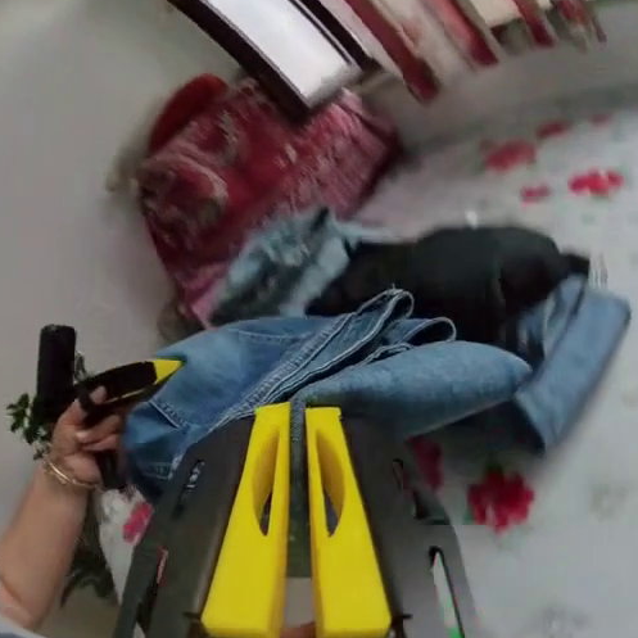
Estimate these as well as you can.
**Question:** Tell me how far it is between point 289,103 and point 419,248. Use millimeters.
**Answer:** 1032 mm

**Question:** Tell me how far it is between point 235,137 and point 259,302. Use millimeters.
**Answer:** 764 mm

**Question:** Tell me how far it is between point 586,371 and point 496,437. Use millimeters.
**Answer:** 141 mm

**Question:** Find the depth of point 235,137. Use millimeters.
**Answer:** 1158 mm

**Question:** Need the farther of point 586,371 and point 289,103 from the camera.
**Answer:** Point 289,103

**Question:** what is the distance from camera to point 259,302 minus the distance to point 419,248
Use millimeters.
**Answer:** 202 mm

